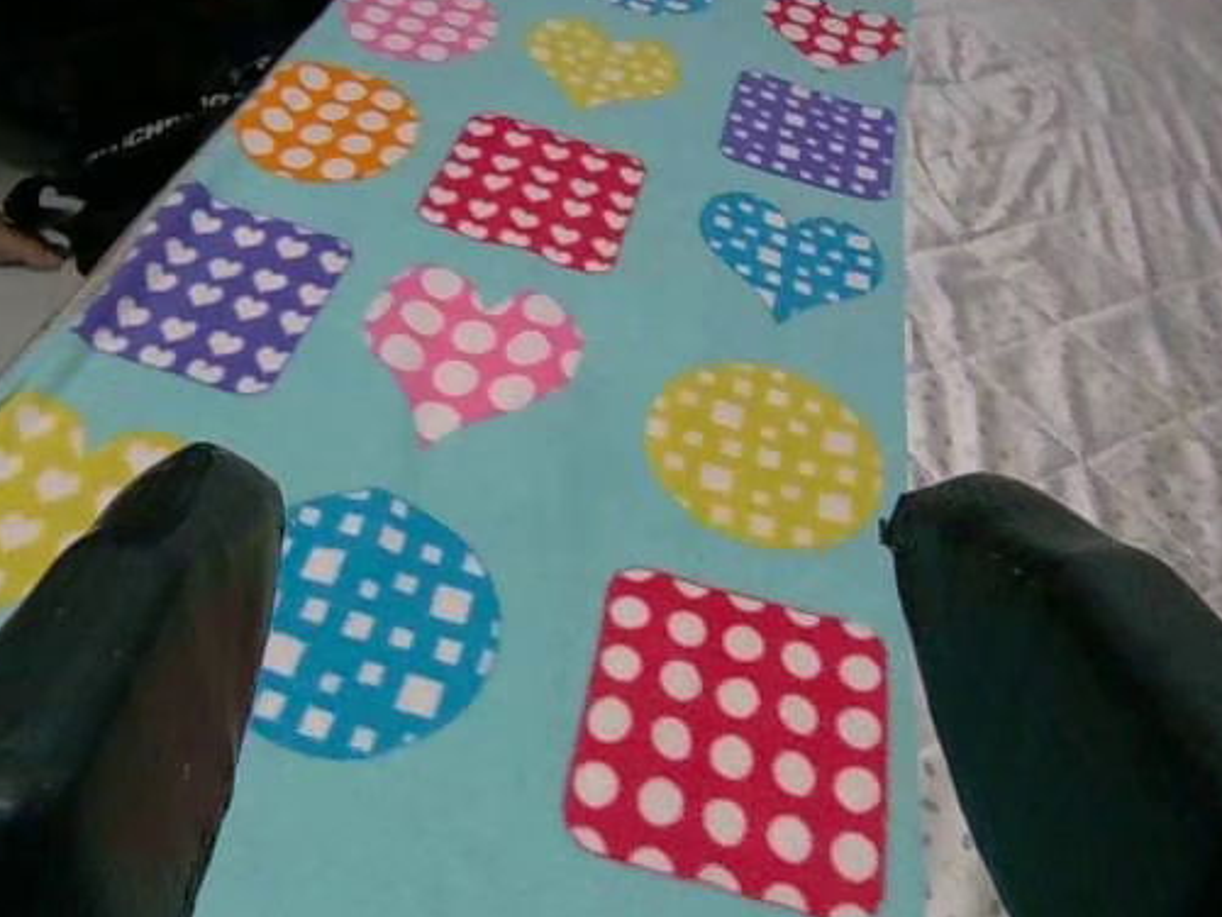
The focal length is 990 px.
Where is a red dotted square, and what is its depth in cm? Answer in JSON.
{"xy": [728, 769], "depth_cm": 42.4}
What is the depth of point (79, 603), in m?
0.067
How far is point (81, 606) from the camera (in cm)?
6.7
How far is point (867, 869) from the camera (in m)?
0.405
